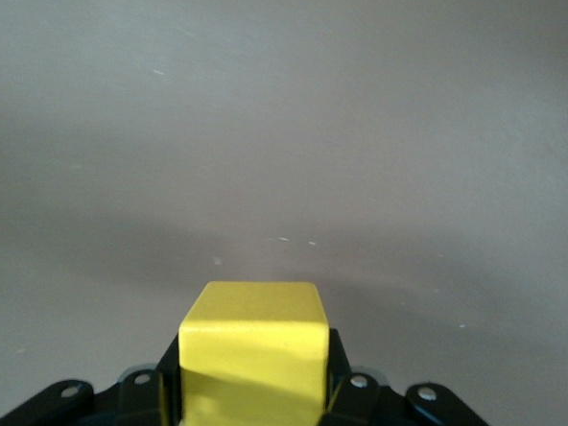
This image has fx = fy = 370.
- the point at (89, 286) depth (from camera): 0.30 meters.
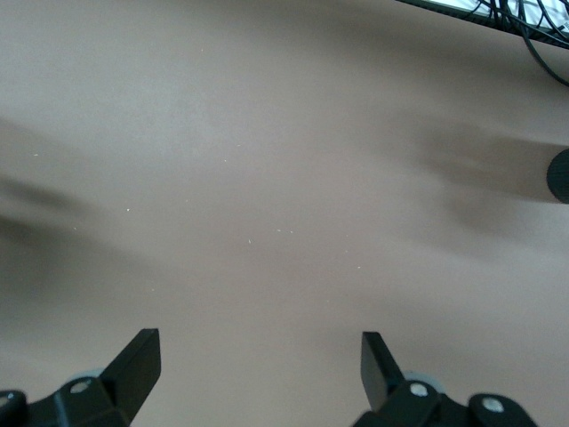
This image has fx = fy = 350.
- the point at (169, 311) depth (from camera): 0.61 meters.
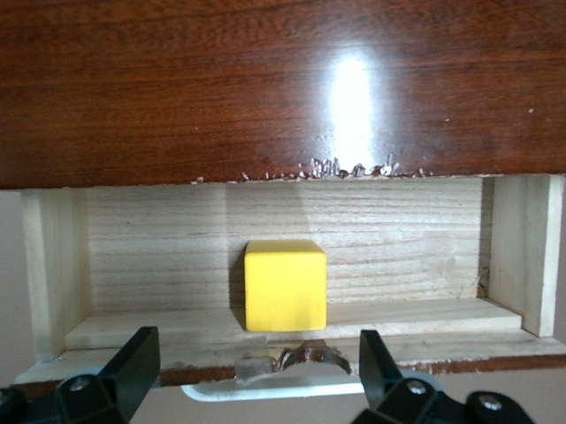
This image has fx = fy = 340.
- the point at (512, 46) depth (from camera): 0.17 meters.
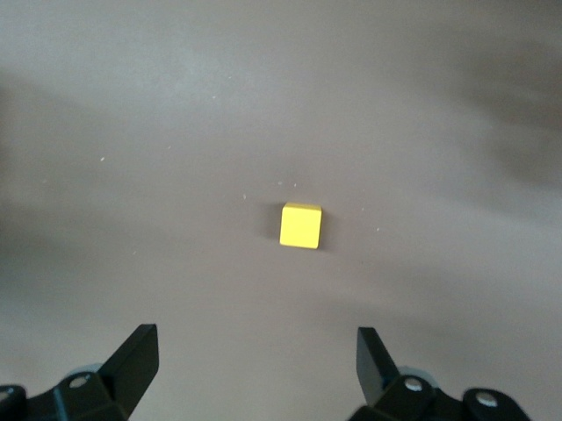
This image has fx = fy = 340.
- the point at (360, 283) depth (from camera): 0.49 meters.
